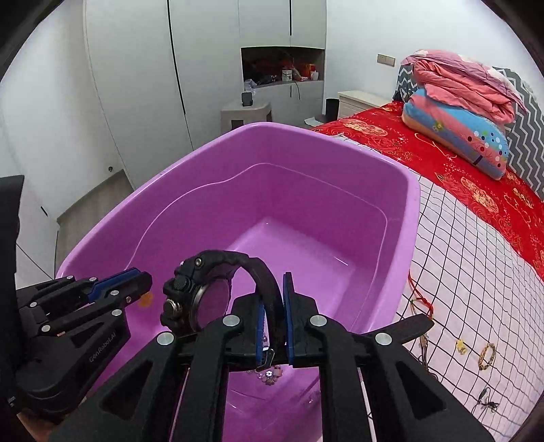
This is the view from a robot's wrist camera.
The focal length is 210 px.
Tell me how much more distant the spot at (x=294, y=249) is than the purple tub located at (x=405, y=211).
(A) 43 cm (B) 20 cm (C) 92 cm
(B) 20 cm
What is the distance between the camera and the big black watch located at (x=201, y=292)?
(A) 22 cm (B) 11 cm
(B) 11 cm
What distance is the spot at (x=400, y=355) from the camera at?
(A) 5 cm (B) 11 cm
(A) 5 cm
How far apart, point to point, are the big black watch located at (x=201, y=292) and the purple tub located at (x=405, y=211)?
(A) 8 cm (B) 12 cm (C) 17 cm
(C) 17 cm
